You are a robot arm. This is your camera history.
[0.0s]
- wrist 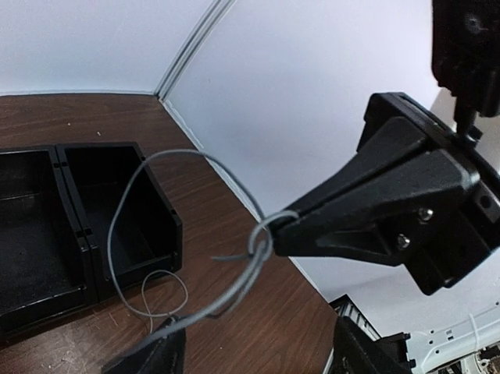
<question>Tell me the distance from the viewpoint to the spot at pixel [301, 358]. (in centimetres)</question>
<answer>36.9 centimetres</answer>
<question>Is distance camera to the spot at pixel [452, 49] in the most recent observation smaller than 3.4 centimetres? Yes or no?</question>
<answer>No</answer>
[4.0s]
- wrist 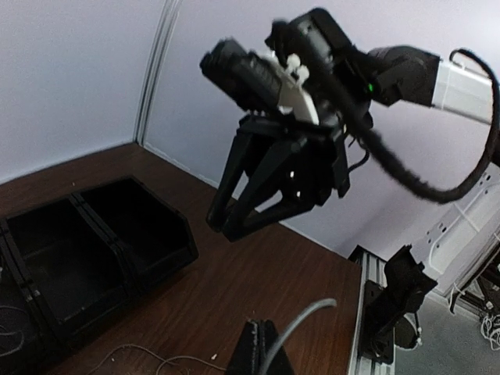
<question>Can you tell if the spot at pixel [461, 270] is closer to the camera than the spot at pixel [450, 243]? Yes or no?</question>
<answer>No</answer>
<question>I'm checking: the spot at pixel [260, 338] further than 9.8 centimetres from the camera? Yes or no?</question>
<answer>No</answer>
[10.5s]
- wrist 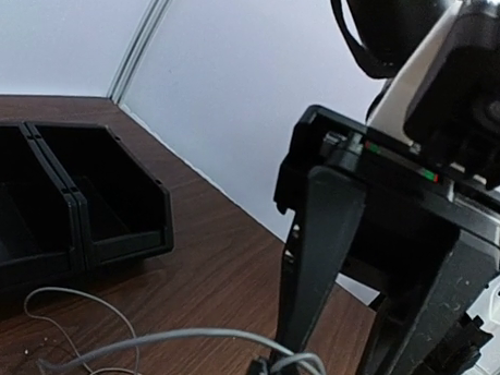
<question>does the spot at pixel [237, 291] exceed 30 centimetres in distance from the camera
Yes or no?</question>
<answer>Yes</answer>
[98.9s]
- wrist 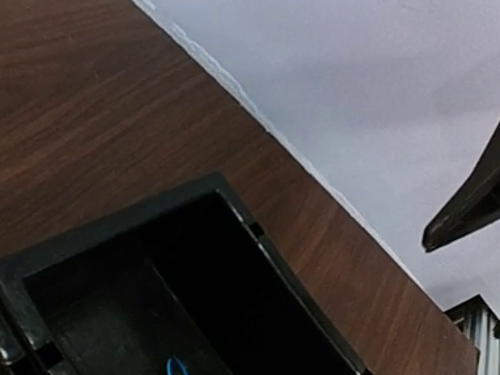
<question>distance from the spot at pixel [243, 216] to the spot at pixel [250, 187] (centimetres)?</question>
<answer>14.2 centimetres</answer>
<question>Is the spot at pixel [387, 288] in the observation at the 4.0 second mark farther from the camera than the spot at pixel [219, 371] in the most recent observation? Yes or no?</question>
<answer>Yes</answer>
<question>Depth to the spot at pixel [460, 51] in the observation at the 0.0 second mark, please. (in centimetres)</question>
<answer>6.3 centimetres</answer>
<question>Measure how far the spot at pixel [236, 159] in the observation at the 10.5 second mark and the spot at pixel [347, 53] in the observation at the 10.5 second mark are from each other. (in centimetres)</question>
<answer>28.3 centimetres</answer>
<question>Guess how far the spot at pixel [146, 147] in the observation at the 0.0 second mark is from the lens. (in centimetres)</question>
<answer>46.9 centimetres</answer>
